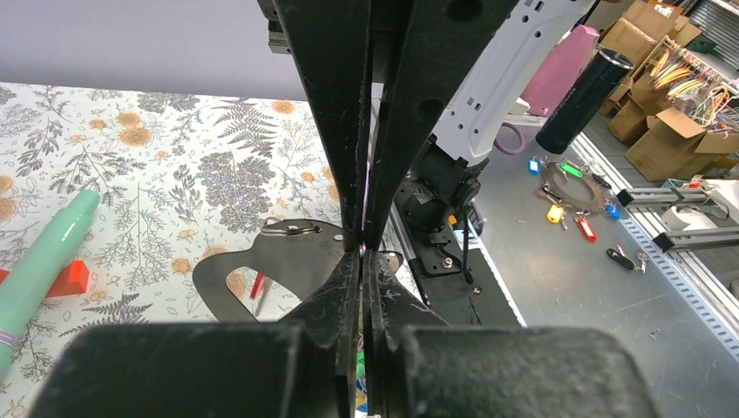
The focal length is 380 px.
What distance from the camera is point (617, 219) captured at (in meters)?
0.711

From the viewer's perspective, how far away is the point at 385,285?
0.103m

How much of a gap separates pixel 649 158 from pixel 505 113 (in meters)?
2.813

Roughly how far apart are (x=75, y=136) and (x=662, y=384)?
0.858m

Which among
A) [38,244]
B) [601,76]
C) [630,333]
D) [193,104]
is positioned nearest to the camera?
[38,244]

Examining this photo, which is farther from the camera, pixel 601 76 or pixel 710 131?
pixel 710 131

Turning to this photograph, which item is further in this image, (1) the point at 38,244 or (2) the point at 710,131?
(2) the point at 710,131

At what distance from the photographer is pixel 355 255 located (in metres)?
0.134

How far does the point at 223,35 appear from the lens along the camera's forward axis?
0.597 meters

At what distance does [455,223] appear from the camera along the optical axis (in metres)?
0.584

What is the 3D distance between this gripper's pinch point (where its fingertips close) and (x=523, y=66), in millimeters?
316

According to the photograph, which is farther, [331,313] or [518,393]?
[331,313]

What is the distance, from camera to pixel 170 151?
530mm

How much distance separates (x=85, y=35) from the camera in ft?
1.772

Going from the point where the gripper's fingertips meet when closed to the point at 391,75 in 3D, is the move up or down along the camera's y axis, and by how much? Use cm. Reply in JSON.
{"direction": "up", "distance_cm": 5.5}

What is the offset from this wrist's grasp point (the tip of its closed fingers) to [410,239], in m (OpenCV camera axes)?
(0.058, 0.020, 0.389)

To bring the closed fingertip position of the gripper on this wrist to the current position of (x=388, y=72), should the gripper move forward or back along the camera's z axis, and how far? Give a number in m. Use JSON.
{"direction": "back", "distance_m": 0.046}

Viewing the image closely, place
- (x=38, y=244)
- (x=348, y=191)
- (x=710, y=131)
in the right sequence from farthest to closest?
(x=710, y=131) → (x=38, y=244) → (x=348, y=191)

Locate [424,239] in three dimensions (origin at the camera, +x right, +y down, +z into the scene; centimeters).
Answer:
(7.6, 3.7, 53.7)

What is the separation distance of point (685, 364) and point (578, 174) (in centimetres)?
38.2

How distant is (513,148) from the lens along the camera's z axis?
77.4cm

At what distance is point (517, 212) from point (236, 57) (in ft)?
1.797

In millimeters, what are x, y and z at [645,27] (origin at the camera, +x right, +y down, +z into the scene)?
(2237, -1517, 3025)

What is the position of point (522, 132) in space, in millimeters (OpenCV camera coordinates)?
(337, -179, 833)

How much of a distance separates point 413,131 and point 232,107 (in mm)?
596

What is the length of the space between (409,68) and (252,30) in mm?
608

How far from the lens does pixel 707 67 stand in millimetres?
2688
